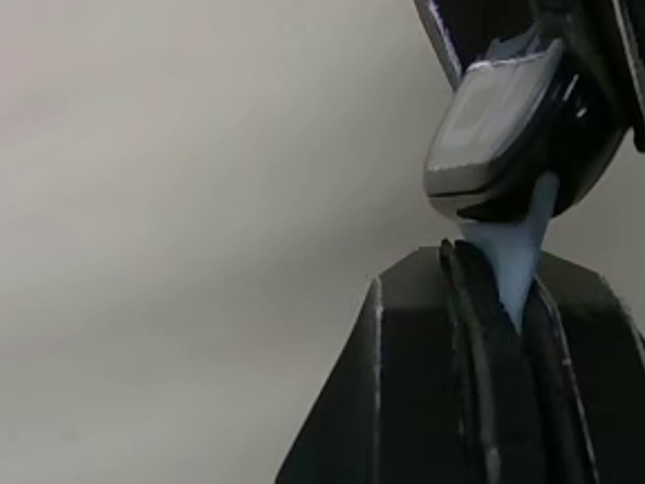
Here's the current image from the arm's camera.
The estimated depth of the pale grey-blue strap at pixel (534,229) from the camera is 3 in.
Comparing how far pixel (487,462) and pixel (433,180) are from the camera, the nearer is pixel (487,462).
From where the picture was taken, pixel (536,1) is about 3 in away.
From the look of it, pixel (567,84) is 3 in from the camera.
